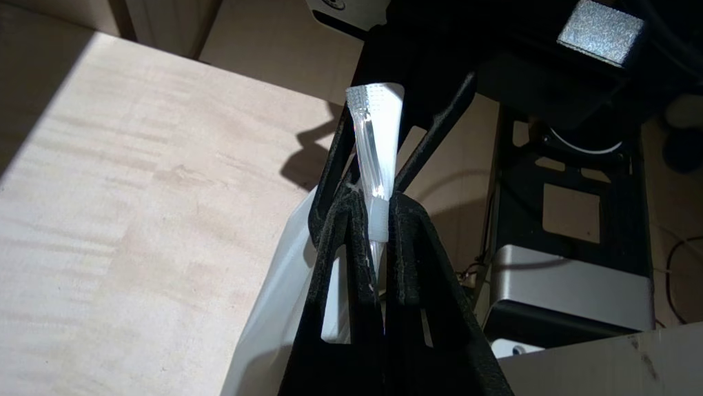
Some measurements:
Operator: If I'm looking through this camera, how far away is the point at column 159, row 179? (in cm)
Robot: roughly 26.9 cm
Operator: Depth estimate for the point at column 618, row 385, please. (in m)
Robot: roughly 0.209 m
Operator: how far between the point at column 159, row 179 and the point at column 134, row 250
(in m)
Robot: roughly 0.047 m
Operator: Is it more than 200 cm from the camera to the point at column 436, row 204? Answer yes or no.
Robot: no
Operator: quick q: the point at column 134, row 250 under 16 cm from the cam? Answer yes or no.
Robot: no
